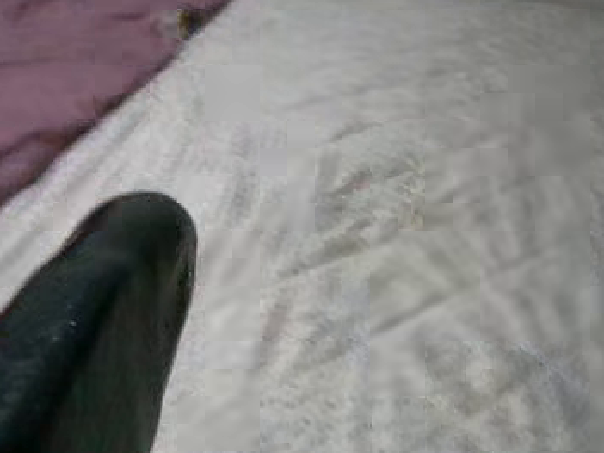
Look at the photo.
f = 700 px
The spot at (x=171, y=152) is more remote from the camera than the spot at (x=12, y=216) by 11 centimetres.
The spot at (x=446, y=112) sits 85 centimetres from the camera.
The depth at the spot at (x=499, y=162) is 74 centimetres.
The spot at (x=327, y=357) sits 49 centimetres from the camera.
Of the two, the spot at (x=382, y=185) and the spot at (x=324, y=283), the one nearest the camera is the spot at (x=324, y=283).
The vector from the spot at (x=499, y=162) to the spot at (x=12, y=216) has a length of 48 centimetres.
